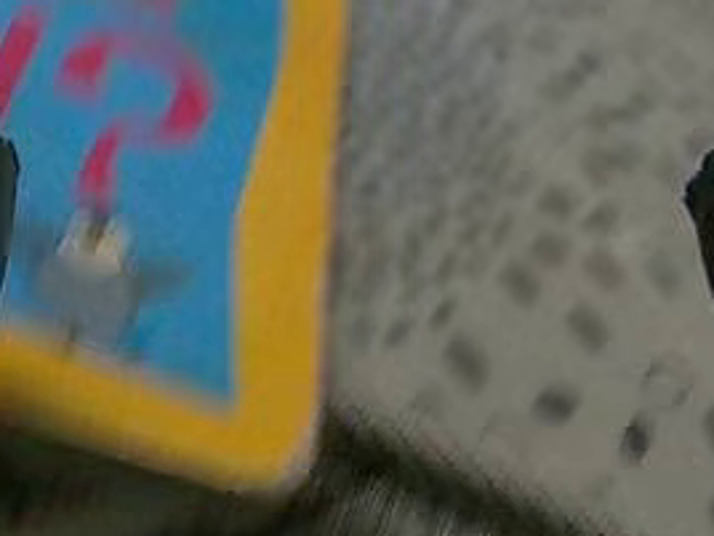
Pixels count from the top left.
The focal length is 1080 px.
Checking point (x=350, y=481) against point (x=403, y=246), the one with less depth is point (x=350, y=481).
The distance between the lens and point (x=363, y=182) is 196 millimetres.
Point (x=363, y=182) and point (x=560, y=36) are 96 millimetres apart.
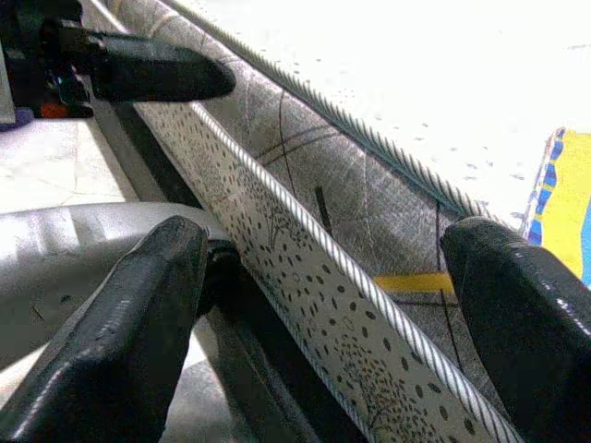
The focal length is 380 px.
Checking point (x=557, y=306) against point (x=295, y=365), the one with less depth is point (x=557, y=306).
The distance between the lens and point (x=379, y=103) is 251 millimetres.
Point (x=295, y=365) and point (x=111, y=74) are 274 millimetres apart.
